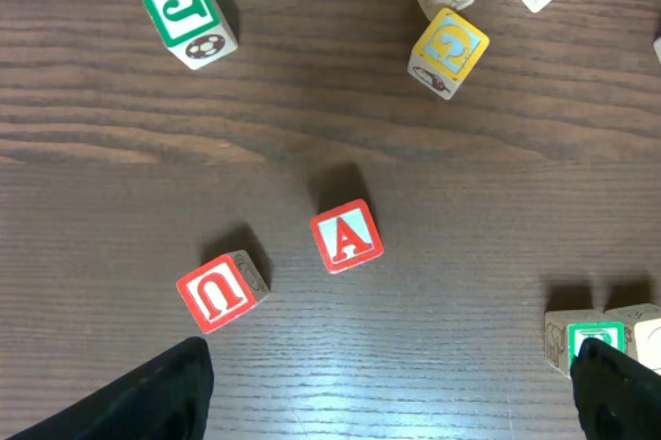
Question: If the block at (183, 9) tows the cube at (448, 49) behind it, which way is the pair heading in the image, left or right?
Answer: left

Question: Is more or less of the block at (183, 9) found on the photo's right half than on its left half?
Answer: less

